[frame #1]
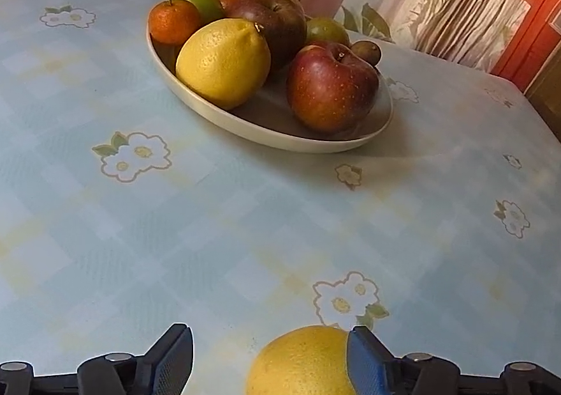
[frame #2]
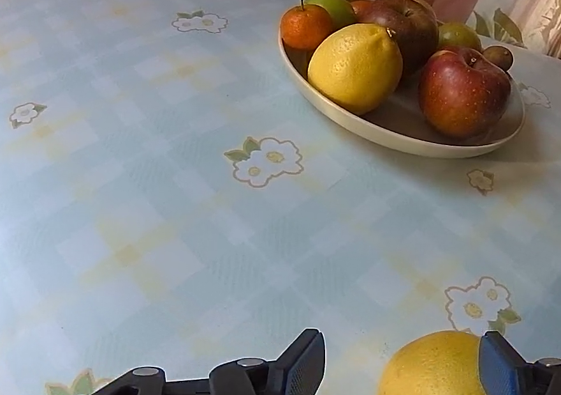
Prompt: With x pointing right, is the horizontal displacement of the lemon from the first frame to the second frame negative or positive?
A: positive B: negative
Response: A

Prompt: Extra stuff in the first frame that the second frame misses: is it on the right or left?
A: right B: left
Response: A

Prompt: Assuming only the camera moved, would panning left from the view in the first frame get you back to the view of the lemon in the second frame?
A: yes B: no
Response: A

